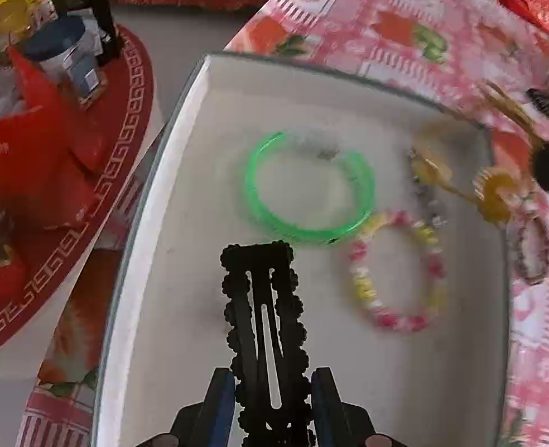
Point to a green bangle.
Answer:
[308,188]

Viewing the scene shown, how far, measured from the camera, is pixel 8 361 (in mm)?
322

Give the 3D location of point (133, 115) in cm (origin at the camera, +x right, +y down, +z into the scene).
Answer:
(-21.1, -17.2, 47.6)

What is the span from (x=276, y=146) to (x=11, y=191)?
0.29 meters

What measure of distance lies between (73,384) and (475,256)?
0.26m

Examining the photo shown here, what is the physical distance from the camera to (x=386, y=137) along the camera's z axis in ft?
0.77

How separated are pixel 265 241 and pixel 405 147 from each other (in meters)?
0.13

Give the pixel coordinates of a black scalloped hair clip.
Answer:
(264,333)

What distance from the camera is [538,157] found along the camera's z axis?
9.9 centimetres

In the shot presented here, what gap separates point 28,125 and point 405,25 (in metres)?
0.39

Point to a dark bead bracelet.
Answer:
(531, 249)

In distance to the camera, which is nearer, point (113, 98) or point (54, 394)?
point (54, 394)

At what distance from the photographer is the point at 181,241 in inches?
7.50

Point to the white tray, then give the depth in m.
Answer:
[158,221], 0.188 m

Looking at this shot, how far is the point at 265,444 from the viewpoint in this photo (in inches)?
4.13

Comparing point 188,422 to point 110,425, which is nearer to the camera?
point 188,422

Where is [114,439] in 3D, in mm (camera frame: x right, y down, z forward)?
(-83, 106, 136)

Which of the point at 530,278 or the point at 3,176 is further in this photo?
the point at 3,176

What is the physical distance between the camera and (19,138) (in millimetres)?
250

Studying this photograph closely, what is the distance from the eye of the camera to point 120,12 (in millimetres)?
1080

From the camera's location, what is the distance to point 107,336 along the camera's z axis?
0.14 metres

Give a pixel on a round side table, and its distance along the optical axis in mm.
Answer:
(43, 256), 377 mm

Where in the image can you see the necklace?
(492, 188)
